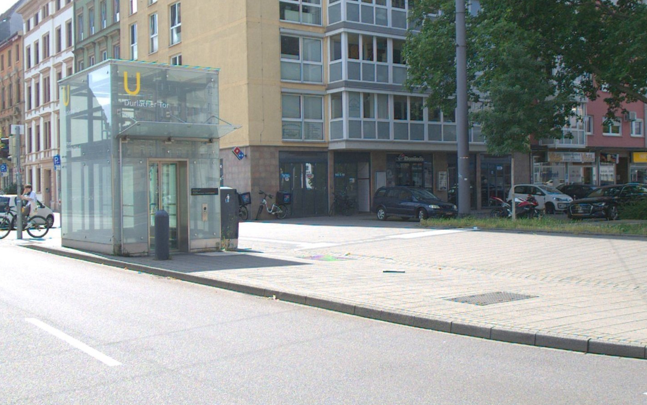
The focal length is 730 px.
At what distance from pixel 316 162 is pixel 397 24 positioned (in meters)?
7.96

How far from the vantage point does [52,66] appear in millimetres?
57087

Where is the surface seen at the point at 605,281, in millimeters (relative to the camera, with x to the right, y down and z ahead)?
(4633, 1227, 12127)

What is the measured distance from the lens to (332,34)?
35.4 metres

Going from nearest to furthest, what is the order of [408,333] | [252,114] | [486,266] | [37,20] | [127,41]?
[408,333] → [486,266] → [252,114] → [127,41] → [37,20]

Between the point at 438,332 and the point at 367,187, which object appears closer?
the point at 438,332

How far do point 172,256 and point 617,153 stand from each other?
4301 cm

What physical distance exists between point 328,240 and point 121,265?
7220 mm

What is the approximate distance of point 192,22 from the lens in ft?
123

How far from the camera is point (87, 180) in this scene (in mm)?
17517

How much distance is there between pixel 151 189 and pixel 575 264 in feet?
30.6

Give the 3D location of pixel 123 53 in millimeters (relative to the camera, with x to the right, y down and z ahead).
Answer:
(-12532, -8907, 45216)

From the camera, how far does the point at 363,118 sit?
3565 cm

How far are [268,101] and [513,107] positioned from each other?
1361 centimetres

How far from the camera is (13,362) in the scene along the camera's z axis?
6929mm

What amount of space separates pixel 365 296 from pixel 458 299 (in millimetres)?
1287

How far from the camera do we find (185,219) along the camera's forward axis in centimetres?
1760

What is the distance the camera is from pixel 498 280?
40.8 feet

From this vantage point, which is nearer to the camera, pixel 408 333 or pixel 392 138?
pixel 408 333

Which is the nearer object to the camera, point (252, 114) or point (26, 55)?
point (252, 114)

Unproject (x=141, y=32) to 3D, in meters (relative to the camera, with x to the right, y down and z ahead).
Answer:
(-10.83, -9.62, 42.80)

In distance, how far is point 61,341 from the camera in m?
7.96

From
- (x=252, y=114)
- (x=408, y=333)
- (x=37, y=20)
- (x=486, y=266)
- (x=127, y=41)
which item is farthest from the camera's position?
(x=37, y=20)
